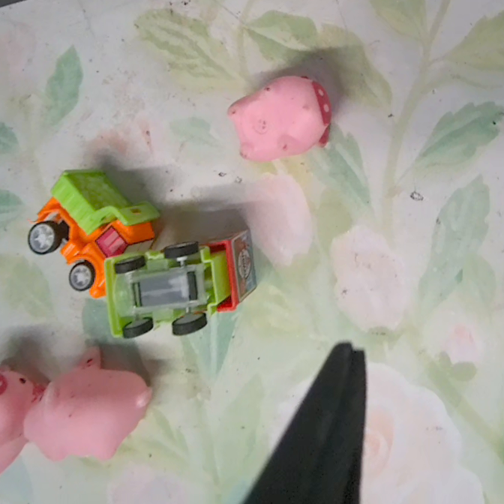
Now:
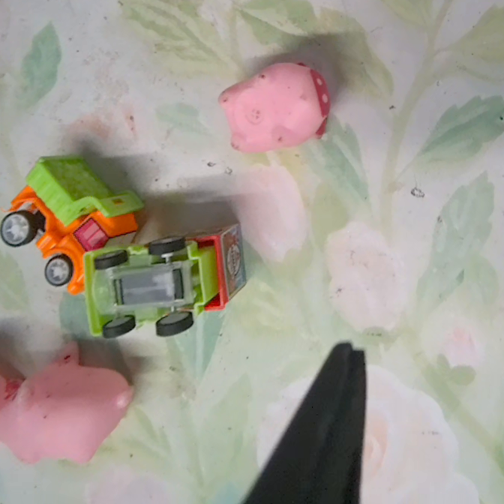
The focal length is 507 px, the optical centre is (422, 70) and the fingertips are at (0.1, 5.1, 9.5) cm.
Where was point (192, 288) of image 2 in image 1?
[206, 290]
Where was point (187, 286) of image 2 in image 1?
[201, 288]
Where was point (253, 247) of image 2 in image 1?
[263, 252]
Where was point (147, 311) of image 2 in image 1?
[163, 312]
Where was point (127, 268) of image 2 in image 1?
[144, 272]
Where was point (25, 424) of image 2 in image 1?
[51, 422]
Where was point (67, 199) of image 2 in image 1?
[89, 209]
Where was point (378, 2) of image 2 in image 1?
[375, 17]
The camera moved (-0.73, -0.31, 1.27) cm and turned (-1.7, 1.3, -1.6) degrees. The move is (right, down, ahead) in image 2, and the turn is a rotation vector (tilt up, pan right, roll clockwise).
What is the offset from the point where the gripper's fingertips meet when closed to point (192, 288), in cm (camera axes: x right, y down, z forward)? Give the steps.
In image 1: (206, 290)
Lens distortion: small
Corrected for the turn = (206, 290) rotated by (1.7, -1.3, 1.6) degrees = (189, 268)
Parallax in y = 268 - 288 = -20 px
Pixels from centre = 268 - 70 = 198 px
Depth = (focal length * move down - pixels from centre * move ahead) / parallax = (507 * (-0.31) - 198 * 1.27) / (-20) = (-157.17 - 251.46) / (-20) = -408.63 / (-20) = 20.4 cm
Right of the camera ~ -9.3 cm
Down from the camera ~ 8.2 cm
Offset = (right, down, depth) - fingertips = (-9.3, 8.2, 20.4) - (0.1, 5.1, 9.5) = (-9.4, 3.1, 10.9) cm
Is that point where the fingertips would close? no
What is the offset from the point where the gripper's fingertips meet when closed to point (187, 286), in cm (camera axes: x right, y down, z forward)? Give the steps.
In image 1: (201, 288)
Lens distortion: small
Corrected for the turn = (201, 288) rotated by (1.7, -1.3, 1.6) degrees = (184, 266)
Parallax in y = 266 - 286 = -20 px
Pixels from centre = 266 - 70 = 196 px
Depth = (focal length * move down - pixels from centre * move ahead) / parallax = (507 * (-0.31) - 196 * 1.27) / (-20) = (-157.17 - 248.92) / (-20) = -406.09 / (-20) = 20.3 cm
Right of the camera ~ -9.4 cm
Down from the camera ~ 8.1 cm
Offset = (right, down, depth) - fingertips = (-9.4, 8.1, 20.3) - (0.1, 5.1, 9.5) = (-9.5, 3.0, 10.8) cm
Is that point where the fingertips would close? no
